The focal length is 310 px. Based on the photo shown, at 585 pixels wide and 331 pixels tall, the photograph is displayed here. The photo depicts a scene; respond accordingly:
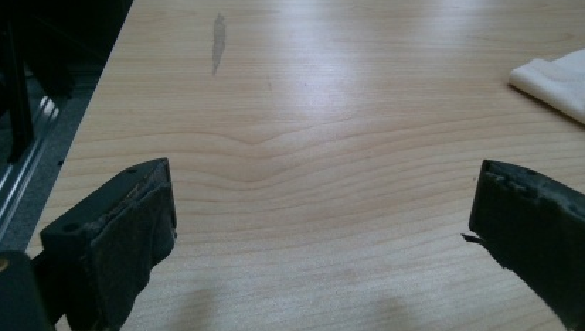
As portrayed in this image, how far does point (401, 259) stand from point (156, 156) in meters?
0.120

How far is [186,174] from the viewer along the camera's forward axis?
0.464 ft

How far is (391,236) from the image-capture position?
0.128m

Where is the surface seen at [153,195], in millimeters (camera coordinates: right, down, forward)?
(-34, 7, 75)

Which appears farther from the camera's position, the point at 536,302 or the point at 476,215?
the point at 536,302

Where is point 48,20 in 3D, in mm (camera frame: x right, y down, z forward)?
(-822, -490, 1015)

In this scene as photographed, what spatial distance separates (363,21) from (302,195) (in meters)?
0.192

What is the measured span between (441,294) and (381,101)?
0.117 m

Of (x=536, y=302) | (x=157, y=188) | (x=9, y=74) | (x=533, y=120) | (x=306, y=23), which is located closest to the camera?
(x=157, y=188)

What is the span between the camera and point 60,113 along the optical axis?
1.173 meters

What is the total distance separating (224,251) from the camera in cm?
11.9

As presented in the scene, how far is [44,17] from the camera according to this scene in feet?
3.292

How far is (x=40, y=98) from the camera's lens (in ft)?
3.753

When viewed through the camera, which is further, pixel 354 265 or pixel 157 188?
pixel 354 265

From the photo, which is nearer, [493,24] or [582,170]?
[582,170]

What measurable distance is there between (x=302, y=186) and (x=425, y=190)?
0.192 ft

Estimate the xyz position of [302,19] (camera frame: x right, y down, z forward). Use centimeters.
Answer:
(0.8, -12.4, 25.9)

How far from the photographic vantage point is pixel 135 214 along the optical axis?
6.7 centimetres

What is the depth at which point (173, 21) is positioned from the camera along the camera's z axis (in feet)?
0.786

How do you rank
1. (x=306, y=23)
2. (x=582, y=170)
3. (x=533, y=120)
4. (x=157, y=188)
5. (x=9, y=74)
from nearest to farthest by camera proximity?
(x=157, y=188) → (x=582, y=170) → (x=533, y=120) → (x=306, y=23) → (x=9, y=74)

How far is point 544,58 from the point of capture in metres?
0.239

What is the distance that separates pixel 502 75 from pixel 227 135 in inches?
7.83

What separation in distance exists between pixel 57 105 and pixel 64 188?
1.377 m
